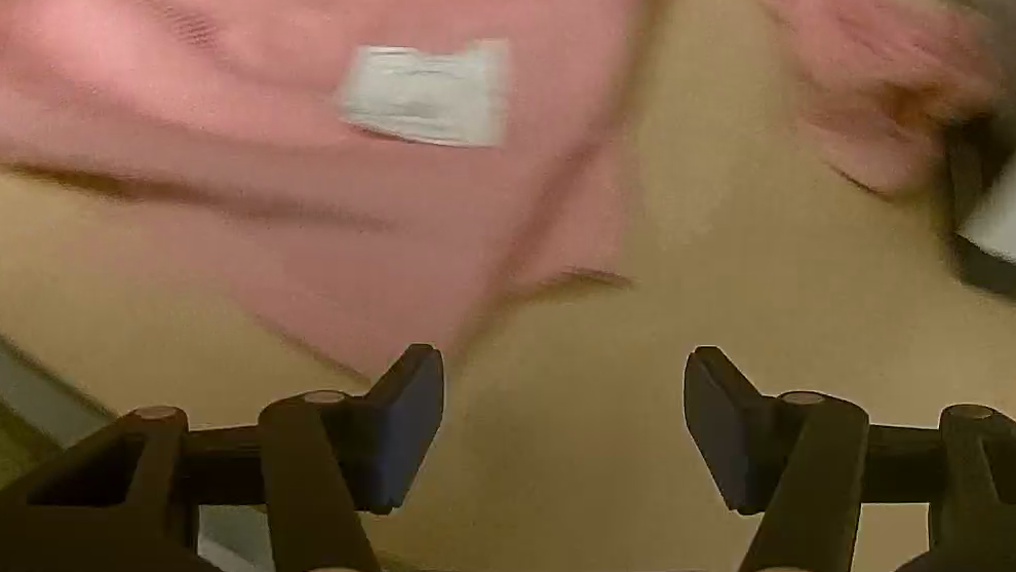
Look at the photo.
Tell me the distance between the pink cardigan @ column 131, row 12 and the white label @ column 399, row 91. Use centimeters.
That's roughly 11.7 cm.
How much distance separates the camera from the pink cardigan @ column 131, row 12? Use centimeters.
Estimated at 25.5 cm.
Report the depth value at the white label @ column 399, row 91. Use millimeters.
Approximately 250 mm.
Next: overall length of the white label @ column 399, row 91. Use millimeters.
Maybe 56 mm.
